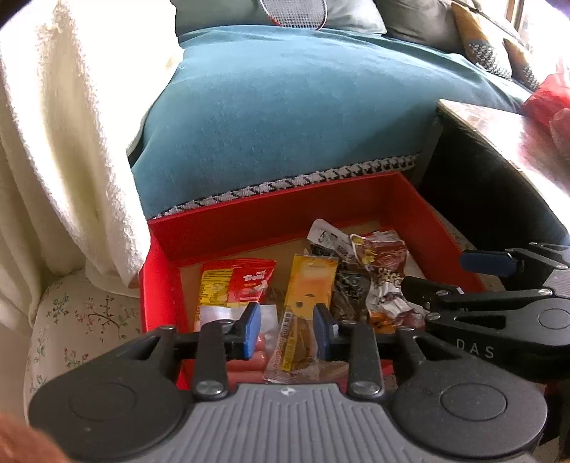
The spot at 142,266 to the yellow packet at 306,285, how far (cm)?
14.4 centimetres.
